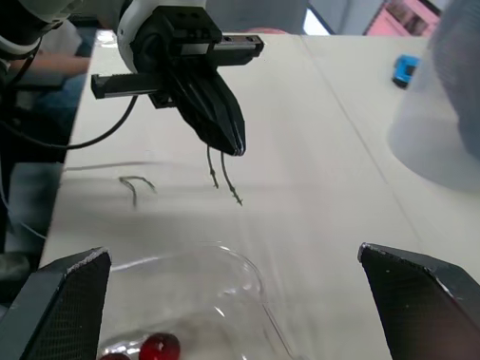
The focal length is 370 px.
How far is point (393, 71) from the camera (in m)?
0.629
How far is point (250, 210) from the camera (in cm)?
40.6
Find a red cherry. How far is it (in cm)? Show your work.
Position in the image: (160, 350)
Edges: (141, 345), (177, 357)
Size in pixels = √((177 − 141)² + (357 − 345)²) = 38 px
Actual size ≈ 2.9 cm
Distance from the camera = focal length × actual size / size in pixels = 370 × 2.9 / 38 = 28.2 cm
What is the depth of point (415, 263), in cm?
7.7
